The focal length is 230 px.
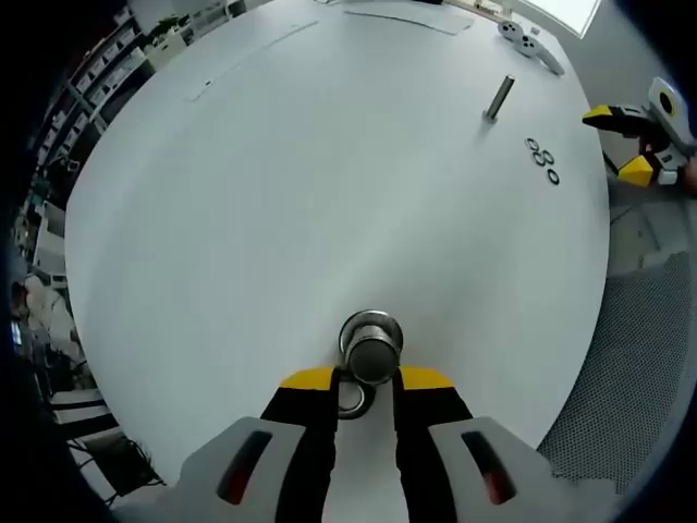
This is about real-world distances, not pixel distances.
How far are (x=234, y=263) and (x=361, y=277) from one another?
98 mm

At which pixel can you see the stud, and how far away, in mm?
[499,98], 147 mm

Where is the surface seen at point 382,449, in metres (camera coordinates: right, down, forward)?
(0.015, 0.133, 0.128)

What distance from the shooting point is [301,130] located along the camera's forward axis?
0.182 meters

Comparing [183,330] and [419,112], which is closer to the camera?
[183,330]

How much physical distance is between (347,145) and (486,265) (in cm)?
14.6

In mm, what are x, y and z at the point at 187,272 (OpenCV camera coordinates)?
(-151, 6, 159)

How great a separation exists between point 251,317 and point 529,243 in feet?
0.741

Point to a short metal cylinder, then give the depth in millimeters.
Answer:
(371, 347), 74 millimeters

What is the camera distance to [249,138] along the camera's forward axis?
0.184m

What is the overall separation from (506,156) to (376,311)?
0.615ft

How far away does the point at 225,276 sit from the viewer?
6.19 inches

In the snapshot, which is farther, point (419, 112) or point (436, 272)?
point (419, 112)

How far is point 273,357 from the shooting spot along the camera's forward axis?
0.474 ft

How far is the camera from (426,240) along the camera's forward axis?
0.514ft

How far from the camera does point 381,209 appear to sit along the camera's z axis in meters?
0.162

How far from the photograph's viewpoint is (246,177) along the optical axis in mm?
174

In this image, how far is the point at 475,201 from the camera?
0.530ft
